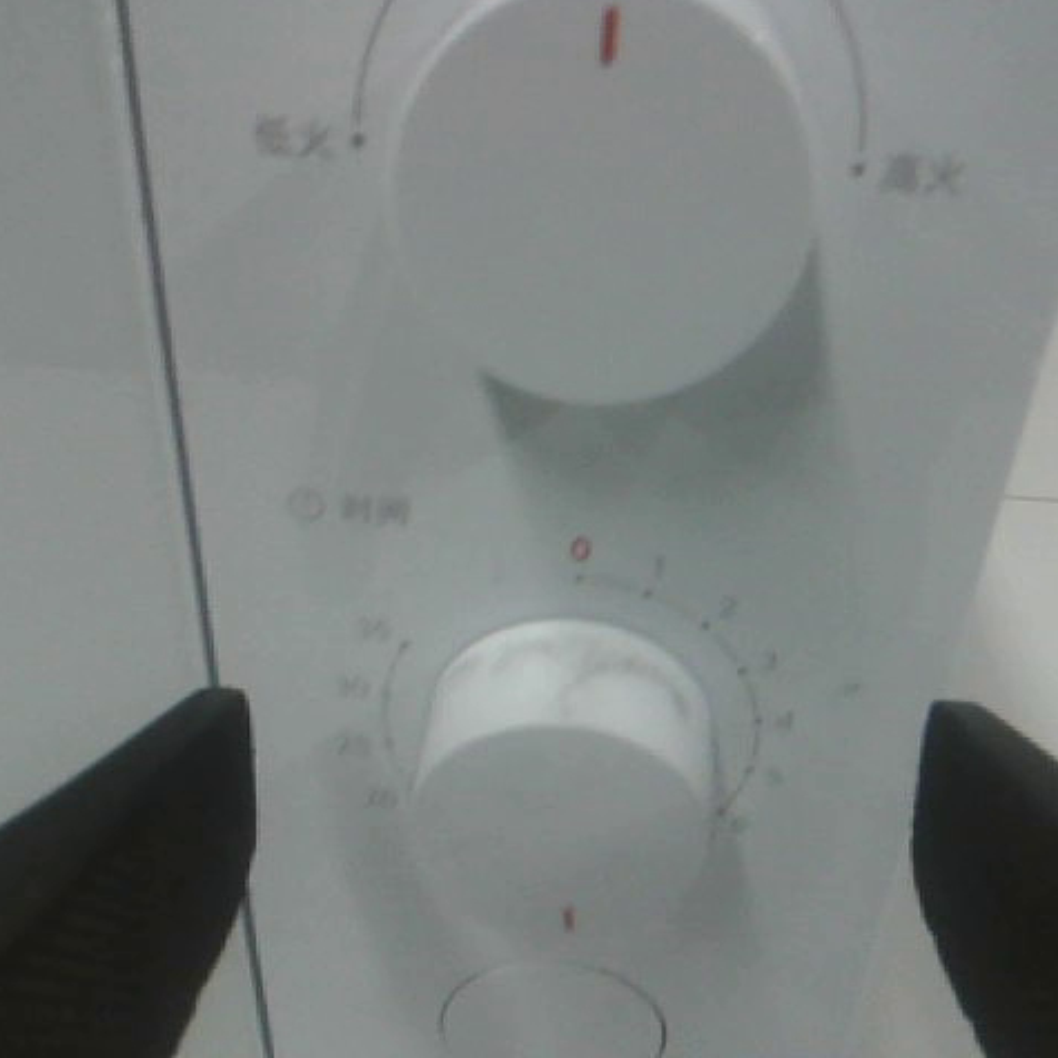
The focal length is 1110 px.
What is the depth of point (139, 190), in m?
0.11
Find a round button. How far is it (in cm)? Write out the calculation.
Position in the image: (549, 1019)
Edges: (442, 1008), (655, 1008)
Span in pixels = 655 − 442 = 213 px
Actual span ≈ 3.3 cm
Depth = focal length × actual span ÷ span in pixels = 1110 × 3.3 ÷ 213 = 17.2 cm
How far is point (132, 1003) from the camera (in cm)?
9.1
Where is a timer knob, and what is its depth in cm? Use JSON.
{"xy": [562, 760], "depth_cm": 12.3}
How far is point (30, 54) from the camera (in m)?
0.10
